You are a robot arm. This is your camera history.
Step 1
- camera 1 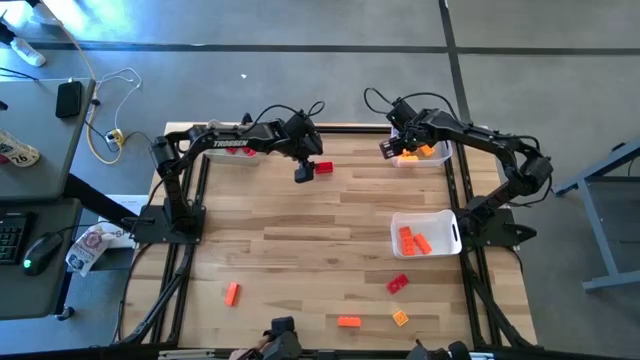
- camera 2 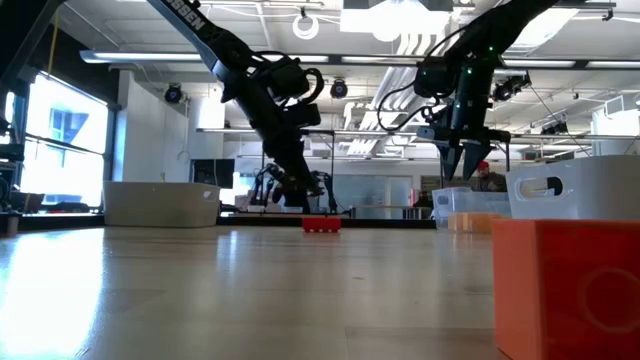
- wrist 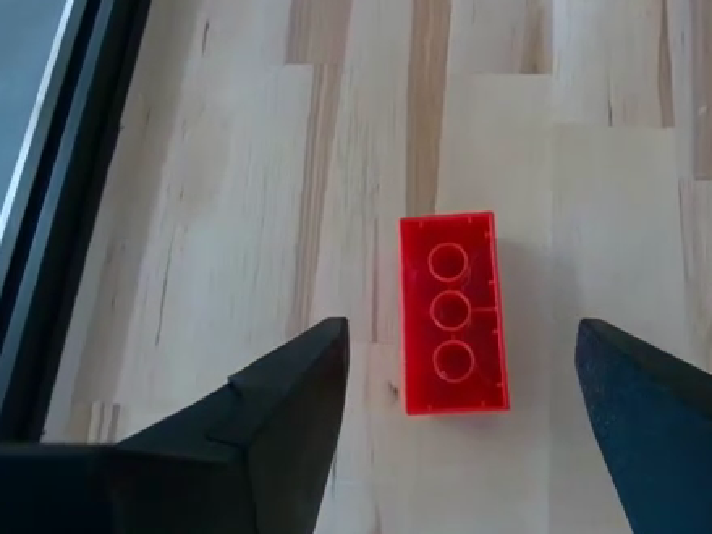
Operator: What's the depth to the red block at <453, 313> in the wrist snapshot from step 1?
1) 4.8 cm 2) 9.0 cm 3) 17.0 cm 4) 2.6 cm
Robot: 3
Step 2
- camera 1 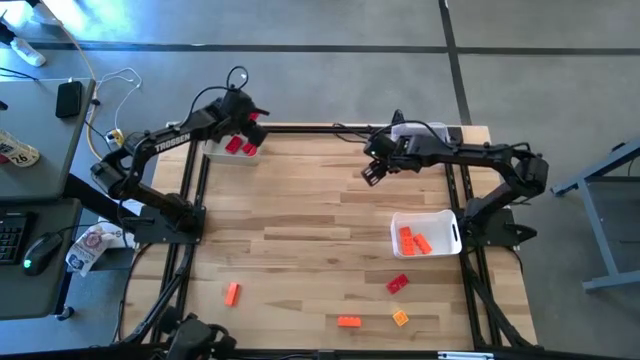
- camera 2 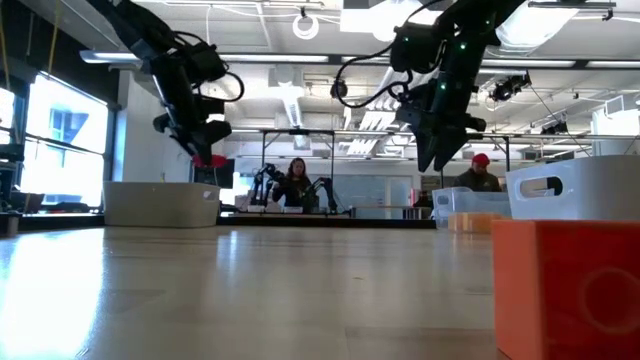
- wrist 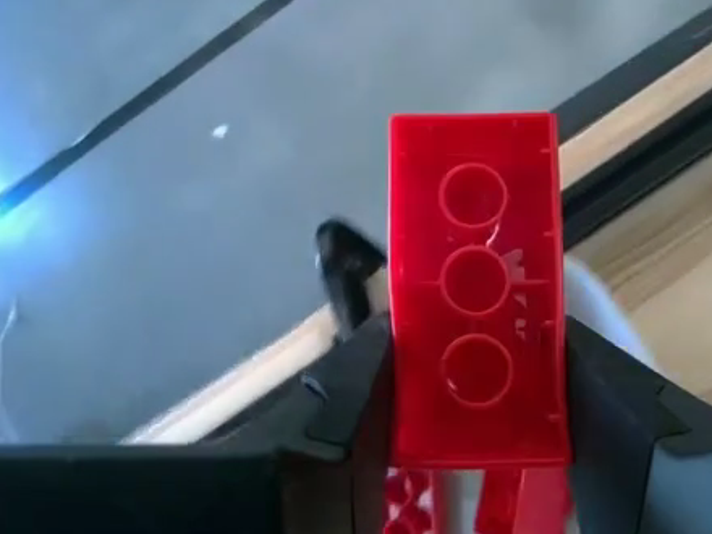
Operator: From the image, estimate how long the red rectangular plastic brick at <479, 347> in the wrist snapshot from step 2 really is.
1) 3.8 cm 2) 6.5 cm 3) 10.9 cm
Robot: 2
